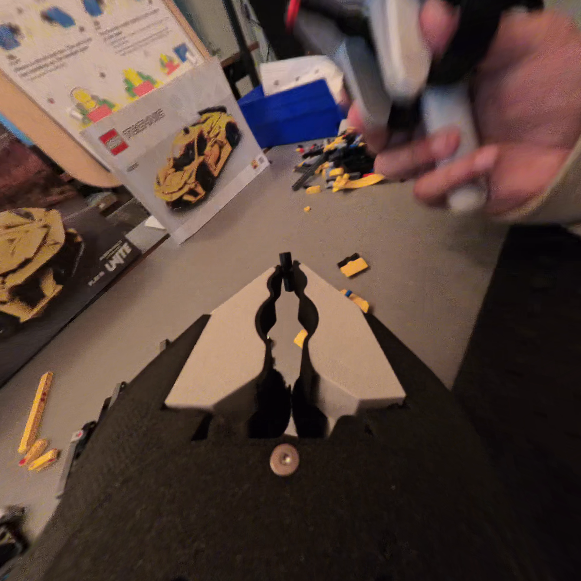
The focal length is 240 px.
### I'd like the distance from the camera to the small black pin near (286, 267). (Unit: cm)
14.0 cm

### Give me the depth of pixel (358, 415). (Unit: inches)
2.5 in

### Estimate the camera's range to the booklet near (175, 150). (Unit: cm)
40.5 cm

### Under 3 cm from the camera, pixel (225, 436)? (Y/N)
N

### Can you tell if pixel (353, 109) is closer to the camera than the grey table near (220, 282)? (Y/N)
Y

